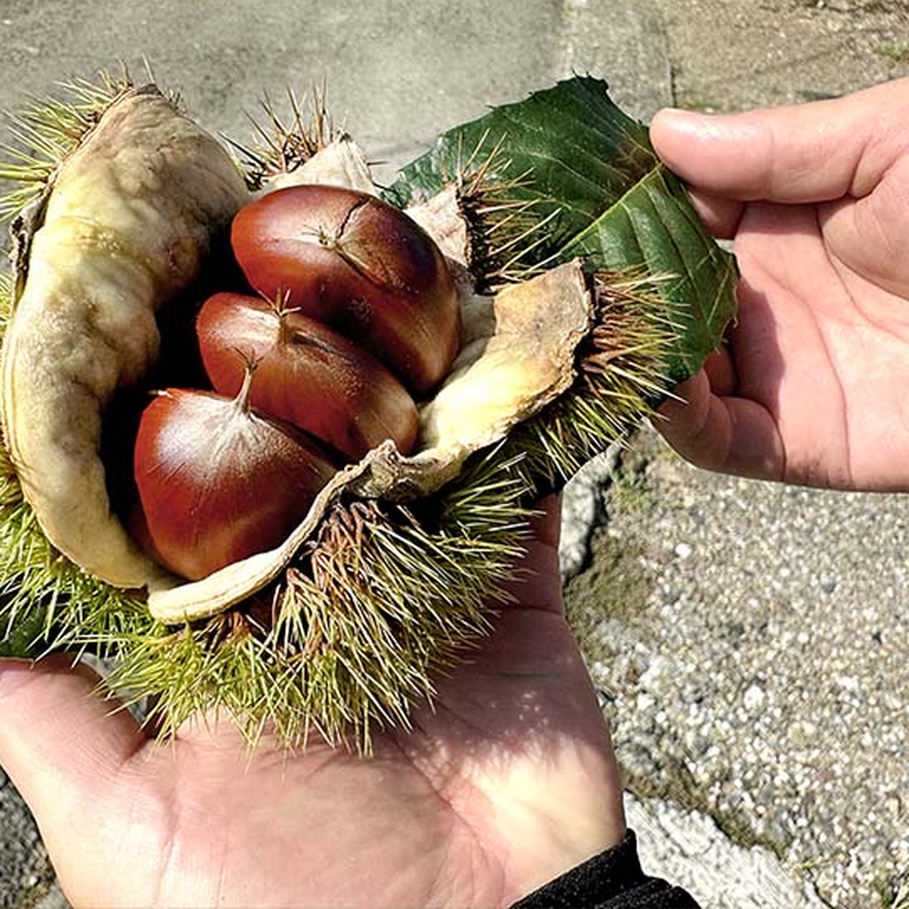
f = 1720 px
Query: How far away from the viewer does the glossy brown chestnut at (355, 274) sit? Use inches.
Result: 10.4 inches or so.
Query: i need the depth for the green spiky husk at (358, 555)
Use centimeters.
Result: That's 24.1 centimeters.
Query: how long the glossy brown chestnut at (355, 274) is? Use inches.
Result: I'd say 1.5 inches.
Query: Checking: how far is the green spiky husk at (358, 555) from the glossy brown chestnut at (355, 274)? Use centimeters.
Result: Around 4.7 centimeters.
